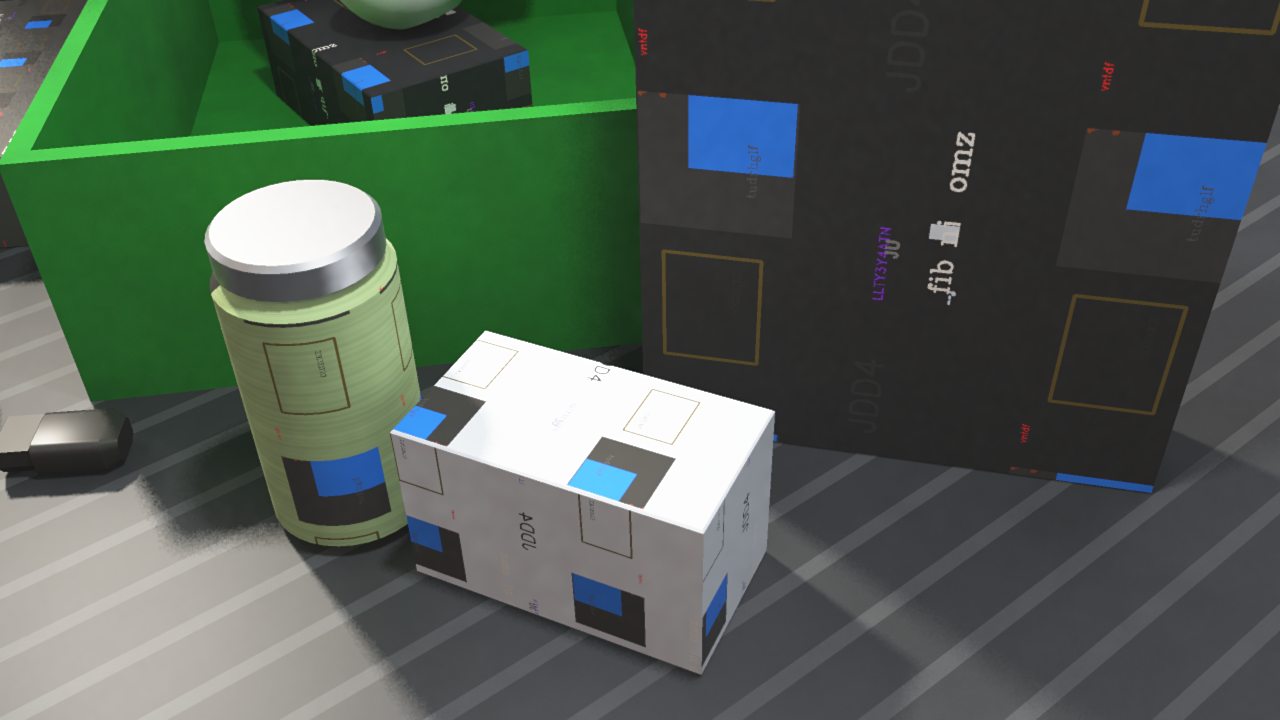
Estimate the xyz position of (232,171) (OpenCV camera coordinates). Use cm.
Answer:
(-16.3, -7.6, 48.7)

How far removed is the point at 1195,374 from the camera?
0.54 meters

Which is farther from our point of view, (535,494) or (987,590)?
(987,590)

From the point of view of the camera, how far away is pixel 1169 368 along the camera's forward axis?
0.45m

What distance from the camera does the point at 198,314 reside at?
526mm

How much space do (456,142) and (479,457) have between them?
0.497 feet

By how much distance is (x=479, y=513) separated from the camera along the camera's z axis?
0.42 metres

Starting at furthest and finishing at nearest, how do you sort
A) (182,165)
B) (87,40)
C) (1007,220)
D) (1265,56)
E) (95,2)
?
(95,2) → (87,40) → (182,165) → (1007,220) → (1265,56)

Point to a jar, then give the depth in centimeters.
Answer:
(317,352), 40.8 centimeters

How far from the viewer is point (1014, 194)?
0.42 m

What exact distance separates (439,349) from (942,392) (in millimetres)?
225

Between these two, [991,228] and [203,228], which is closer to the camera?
[991,228]

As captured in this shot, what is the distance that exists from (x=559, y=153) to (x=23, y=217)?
8.49 inches

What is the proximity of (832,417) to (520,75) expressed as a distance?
303mm

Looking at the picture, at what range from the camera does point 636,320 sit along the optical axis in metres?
0.56

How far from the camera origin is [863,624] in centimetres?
43.6

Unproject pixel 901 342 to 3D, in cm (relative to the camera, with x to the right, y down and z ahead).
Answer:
(10.1, -0.7, 46.7)

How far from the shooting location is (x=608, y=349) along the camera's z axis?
0.57m
